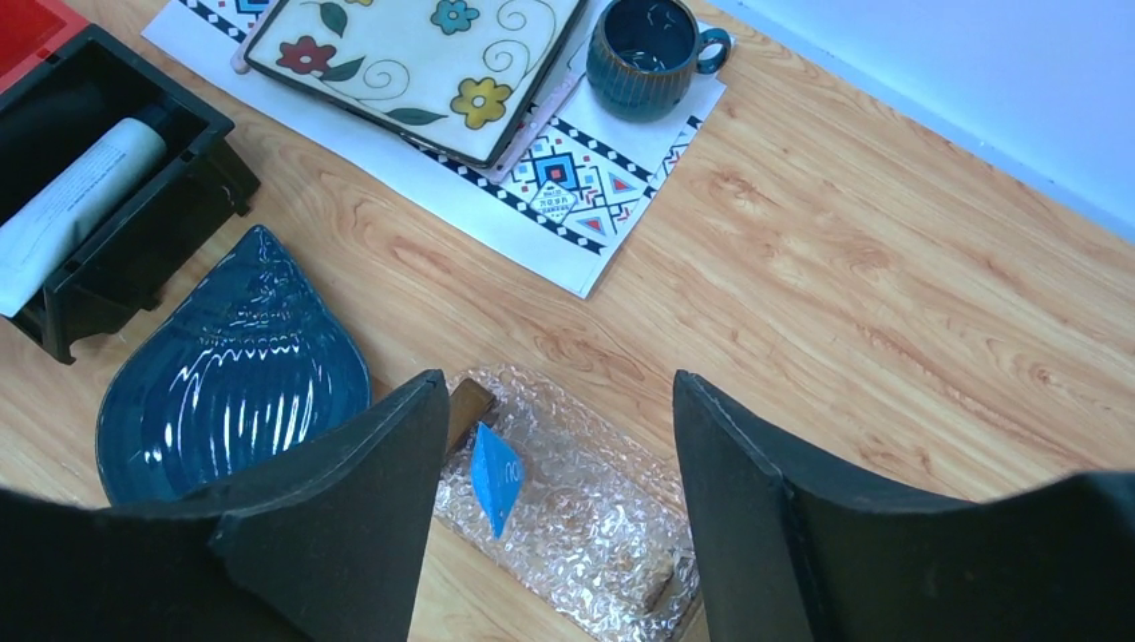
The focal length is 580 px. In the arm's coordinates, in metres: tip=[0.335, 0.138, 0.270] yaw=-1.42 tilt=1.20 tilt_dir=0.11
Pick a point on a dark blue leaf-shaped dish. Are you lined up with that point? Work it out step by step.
Dark blue leaf-shaped dish: pixel (246, 377)
Where the gripper would land if lowered straight down: (520, 462)
Error right in the image ≈ -0.177 m
Error up in the image ≈ 0.051 m
Image right, in the arm's axes = (cos(yaw), sin(yaw)) = (cos(-1.42), sin(-1.42)) = (0.150, -0.989)
Image up, in the arm's axes = (-sin(yaw), cos(yaw)) = (0.989, 0.150)
Move = error right × image right + error up × image up = -0.177 × (0.150, -0.989) + 0.051 × (0.989, 0.150) = (0.024, 0.183) m
Target = tip + move = (0.335, 0.138) + (0.024, 0.183) = (0.359, 0.321) m
Length of the move = √(0.024² + 0.183²) = 0.185 m
Lined up (within 0.02 m)? 0.185 ≥ 0.02, so no
